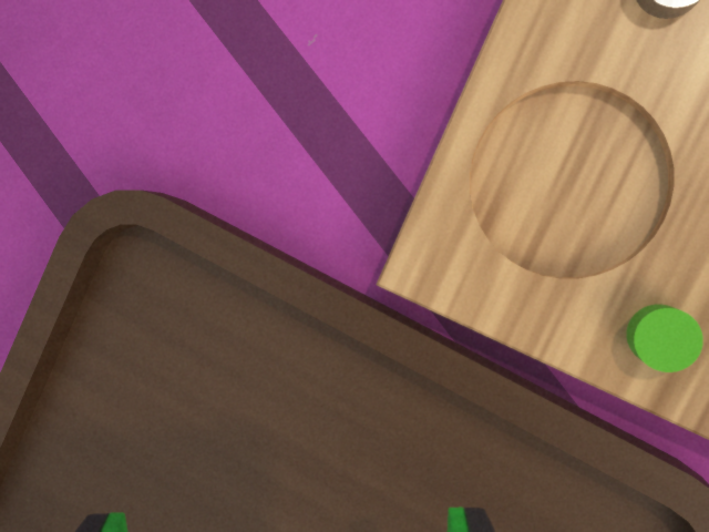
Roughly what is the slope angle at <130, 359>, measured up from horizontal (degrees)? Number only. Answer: 0
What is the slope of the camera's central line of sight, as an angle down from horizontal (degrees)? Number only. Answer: 79
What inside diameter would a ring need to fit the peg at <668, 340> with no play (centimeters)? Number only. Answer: 1.1
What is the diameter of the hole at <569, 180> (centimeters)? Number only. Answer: 3.6
